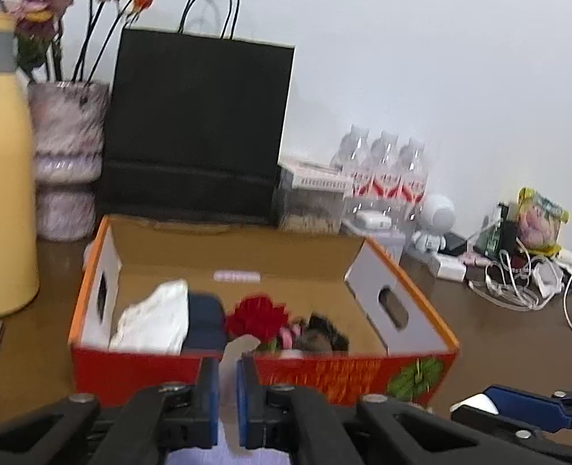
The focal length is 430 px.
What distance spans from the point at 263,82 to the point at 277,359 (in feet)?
1.363

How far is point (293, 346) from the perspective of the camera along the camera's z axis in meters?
0.401

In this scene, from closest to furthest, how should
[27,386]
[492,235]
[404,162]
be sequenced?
[27,386], [404,162], [492,235]

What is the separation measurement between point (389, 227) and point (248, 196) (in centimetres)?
25.0

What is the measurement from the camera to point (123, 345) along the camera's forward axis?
34.0 cm

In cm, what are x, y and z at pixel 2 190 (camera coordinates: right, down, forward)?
(-26.6, -4.5, 33.7)

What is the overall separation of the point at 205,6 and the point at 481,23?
0.557 meters

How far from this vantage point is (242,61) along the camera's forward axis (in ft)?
1.851

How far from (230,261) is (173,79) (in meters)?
0.269

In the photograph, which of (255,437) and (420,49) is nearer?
(255,437)

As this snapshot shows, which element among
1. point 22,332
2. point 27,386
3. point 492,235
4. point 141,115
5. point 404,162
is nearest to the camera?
point 27,386

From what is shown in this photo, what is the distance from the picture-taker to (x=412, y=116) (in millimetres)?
776

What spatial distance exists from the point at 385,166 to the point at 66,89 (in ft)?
1.804

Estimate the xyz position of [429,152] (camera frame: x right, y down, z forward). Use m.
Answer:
(0.292, -0.161, 0.813)

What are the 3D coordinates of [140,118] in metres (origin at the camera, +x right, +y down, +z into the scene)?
(-0.198, -0.163, 0.557)

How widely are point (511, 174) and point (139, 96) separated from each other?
0.801 metres

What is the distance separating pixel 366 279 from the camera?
52.0 cm

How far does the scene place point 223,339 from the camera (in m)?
0.365

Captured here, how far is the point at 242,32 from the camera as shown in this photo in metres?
0.651

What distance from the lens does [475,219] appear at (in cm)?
89.9

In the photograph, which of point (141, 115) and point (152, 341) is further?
point (141, 115)

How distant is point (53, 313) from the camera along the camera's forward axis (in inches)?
15.69

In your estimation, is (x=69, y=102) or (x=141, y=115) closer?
(x=69, y=102)
